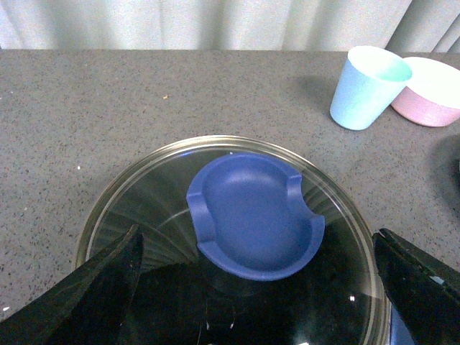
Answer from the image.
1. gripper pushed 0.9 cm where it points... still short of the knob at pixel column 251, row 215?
Yep.
